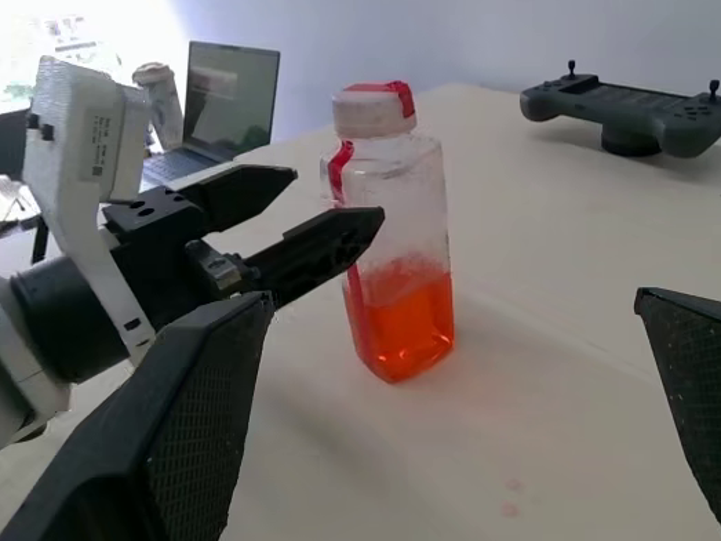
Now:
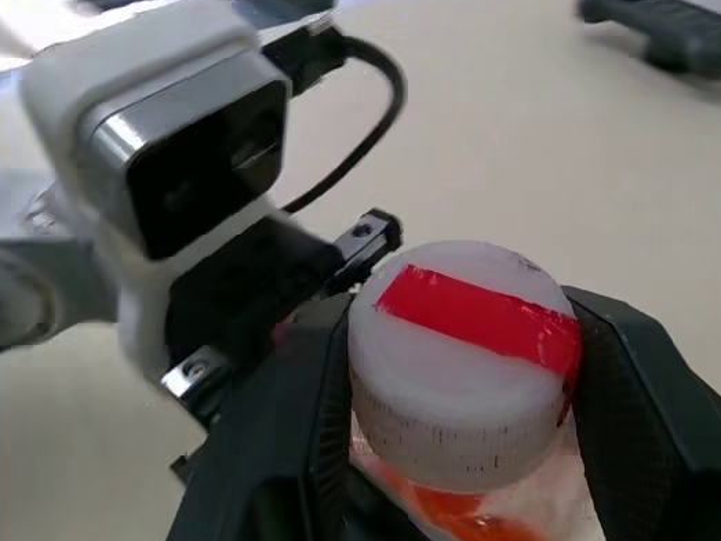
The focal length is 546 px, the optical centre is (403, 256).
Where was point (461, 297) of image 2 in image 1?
moved
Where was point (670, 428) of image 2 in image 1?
on the gripper
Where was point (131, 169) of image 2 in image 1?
moved
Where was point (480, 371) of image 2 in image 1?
moved
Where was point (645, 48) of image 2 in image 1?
[603, 138]
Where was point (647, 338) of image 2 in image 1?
on the gripper
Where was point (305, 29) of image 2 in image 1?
moved
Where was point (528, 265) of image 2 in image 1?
moved
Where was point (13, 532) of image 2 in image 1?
out of view
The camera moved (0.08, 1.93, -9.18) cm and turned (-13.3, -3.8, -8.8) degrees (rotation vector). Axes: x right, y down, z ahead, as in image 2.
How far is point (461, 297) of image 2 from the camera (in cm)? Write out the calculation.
In image 1: it moved, so can't triangulate
Estimated depth ≈ 8.7 cm
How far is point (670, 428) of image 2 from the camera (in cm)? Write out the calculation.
In image 1: it moves with the camera, so can't triangulate
Estimated depth ≈ 6.1 cm
